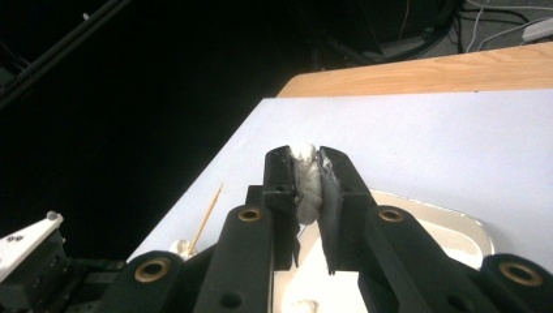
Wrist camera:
In the depth comparison of the tray at column 457, row 228 and the spot at column 59, row 164, the closer one is the tray at column 457, row 228.
The depth of the spot at column 444, row 118 is 12 inches.
The depth at the spot at column 454, row 138 is 11 inches.
The estimated depth of the spot at column 449, row 35 from the camera is 53 inches.
The spot at column 146, row 181 has a depth from the camera of 35 inches.
The depth of the spot at column 398, row 20 is 54 inches.
Measured from the camera, the spot at column 481, row 42 is 47 inches away.
